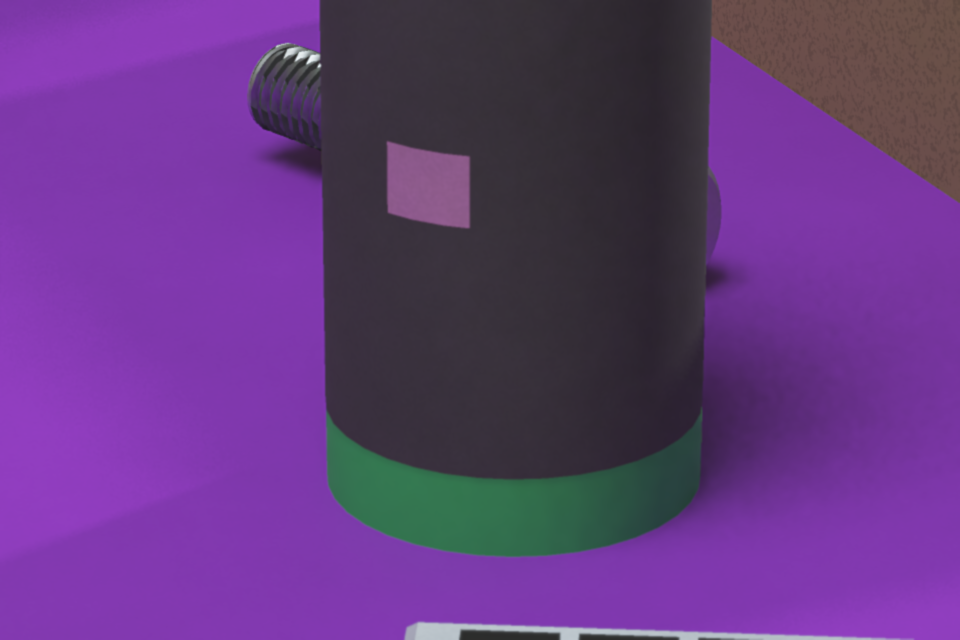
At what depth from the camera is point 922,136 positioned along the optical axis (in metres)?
0.913

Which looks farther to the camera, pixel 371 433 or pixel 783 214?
pixel 783 214

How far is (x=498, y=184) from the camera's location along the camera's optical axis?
725mm

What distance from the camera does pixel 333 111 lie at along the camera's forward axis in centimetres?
74.2

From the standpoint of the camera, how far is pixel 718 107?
3.132 ft

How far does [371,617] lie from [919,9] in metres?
0.236

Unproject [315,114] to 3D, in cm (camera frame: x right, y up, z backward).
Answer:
(-3.4, 4.3, -90.2)

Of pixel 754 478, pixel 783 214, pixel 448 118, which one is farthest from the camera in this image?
pixel 783 214

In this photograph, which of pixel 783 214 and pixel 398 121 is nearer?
pixel 398 121

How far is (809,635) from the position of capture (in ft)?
2.381

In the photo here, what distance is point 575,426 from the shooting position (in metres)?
0.744

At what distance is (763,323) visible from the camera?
846mm

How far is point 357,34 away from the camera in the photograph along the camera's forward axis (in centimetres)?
72.8

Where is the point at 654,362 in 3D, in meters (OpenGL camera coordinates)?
(0.030, -0.007, -0.749)

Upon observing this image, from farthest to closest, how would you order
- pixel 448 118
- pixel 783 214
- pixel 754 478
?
1. pixel 783 214
2. pixel 754 478
3. pixel 448 118

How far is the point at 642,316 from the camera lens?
74.3 centimetres

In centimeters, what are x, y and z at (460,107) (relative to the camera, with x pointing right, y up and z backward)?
(-0.3, 3.5, -72.0)

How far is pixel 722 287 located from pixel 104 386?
0.129m

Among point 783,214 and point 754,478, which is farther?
point 783,214

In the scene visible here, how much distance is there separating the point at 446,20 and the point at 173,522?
11.0 cm

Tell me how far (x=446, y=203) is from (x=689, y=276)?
0.163 feet

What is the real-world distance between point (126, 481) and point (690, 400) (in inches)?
4.08

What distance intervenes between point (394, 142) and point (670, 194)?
0.049m
